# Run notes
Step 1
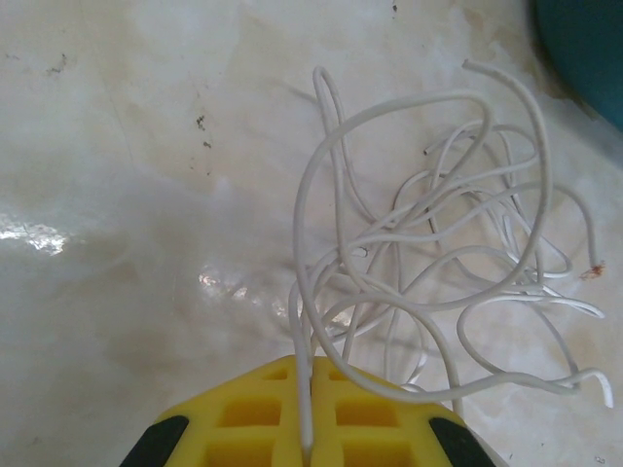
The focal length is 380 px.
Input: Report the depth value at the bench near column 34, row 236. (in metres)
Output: Approx. 0.084m.
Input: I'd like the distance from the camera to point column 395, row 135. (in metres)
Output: Approx. 0.124m.
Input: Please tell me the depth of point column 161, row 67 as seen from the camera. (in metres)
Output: Approx. 0.097m.
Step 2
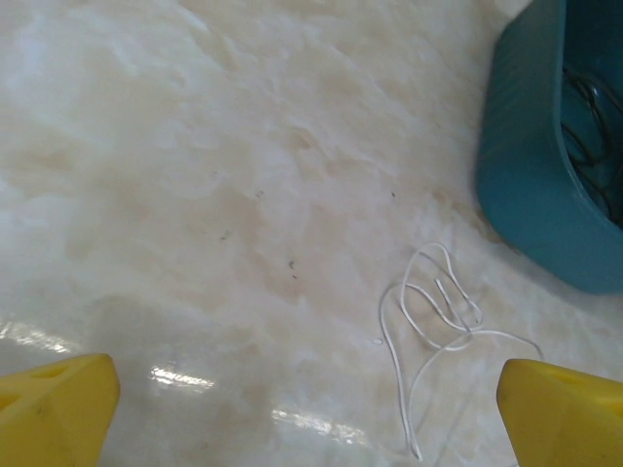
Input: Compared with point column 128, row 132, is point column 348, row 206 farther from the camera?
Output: Yes.
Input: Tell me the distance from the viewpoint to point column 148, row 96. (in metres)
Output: Approx. 0.173m.
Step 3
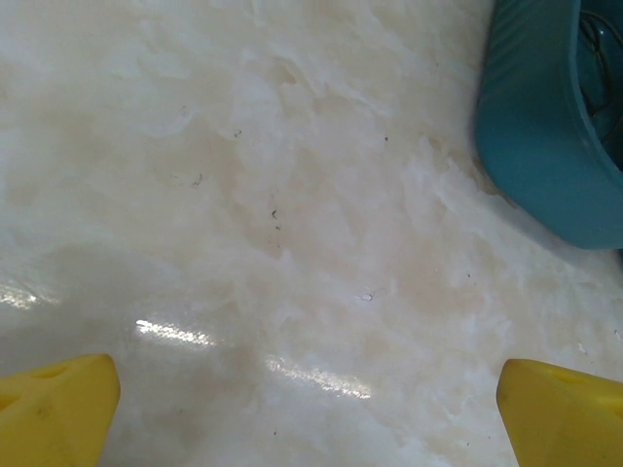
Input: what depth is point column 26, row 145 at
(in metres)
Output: Approx. 0.123m.
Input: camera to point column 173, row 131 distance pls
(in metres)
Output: Approx. 0.148m.
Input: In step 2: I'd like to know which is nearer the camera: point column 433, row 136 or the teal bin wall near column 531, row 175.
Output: The teal bin wall near column 531, row 175.
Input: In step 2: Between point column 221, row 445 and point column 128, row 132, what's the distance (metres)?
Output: Approx. 0.134m.
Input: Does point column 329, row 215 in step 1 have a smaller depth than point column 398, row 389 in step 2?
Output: Yes.
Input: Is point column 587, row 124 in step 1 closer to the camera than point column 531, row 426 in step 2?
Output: No.
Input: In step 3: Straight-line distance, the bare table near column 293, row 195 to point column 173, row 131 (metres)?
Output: Approx. 0.055m.
